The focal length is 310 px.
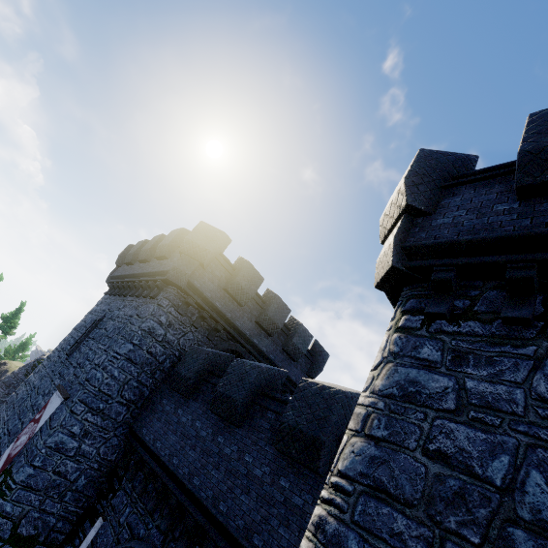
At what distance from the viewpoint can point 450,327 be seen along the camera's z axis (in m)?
4.86

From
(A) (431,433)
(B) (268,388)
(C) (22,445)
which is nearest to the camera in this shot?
(A) (431,433)

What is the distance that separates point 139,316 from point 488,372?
1261 cm

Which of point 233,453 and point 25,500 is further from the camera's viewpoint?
point 25,500

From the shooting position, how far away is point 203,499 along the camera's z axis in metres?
7.61

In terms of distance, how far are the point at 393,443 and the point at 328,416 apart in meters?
2.86

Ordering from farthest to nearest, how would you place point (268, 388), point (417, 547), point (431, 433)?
point (268, 388), point (431, 433), point (417, 547)

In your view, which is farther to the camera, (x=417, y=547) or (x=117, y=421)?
(x=117, y=421)

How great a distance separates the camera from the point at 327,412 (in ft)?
22.6

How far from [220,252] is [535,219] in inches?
459

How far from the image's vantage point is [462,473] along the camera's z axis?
351cm

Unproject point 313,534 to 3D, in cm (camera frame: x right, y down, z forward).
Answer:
(50, 341, 390)

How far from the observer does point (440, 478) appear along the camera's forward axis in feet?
11.8

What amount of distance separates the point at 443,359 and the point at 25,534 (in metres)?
13.9

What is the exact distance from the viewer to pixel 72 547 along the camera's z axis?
9.66 metres

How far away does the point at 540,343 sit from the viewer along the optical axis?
159 inches

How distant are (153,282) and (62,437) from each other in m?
7.06

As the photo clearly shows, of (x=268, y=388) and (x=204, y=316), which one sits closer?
(x=268, y=388)

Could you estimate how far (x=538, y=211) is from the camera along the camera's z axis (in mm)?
4897

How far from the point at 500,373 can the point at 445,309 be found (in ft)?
3.80

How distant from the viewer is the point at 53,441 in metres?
10.2

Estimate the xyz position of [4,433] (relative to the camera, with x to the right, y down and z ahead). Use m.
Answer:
(-12.01, 7.11, 12.92)

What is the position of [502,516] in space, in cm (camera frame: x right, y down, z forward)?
(229, 244, 310)
